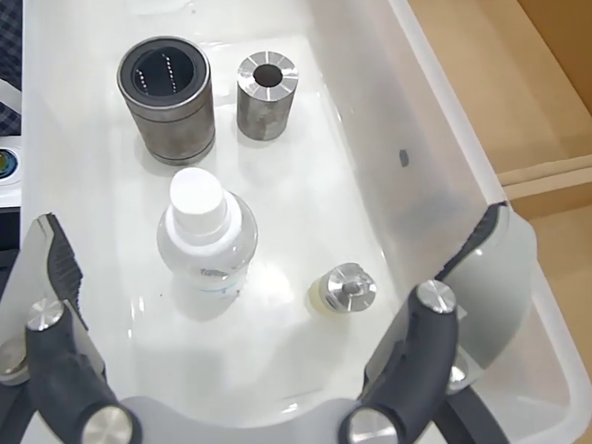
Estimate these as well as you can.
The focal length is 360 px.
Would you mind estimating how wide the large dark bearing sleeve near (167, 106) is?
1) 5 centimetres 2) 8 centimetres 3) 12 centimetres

1) 5 centimetres

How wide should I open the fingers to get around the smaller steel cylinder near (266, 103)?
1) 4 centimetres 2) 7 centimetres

1) 4 centimetres

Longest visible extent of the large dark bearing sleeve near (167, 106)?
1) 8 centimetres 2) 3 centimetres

1) 8 centimetres

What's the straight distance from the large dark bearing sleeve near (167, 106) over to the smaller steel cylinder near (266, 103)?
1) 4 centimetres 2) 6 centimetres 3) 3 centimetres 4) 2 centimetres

2) 6 centimetres

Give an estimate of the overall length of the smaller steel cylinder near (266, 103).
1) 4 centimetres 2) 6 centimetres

2) 6 centimetres

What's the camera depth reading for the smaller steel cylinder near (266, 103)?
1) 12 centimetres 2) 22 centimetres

2) 22 centimetres

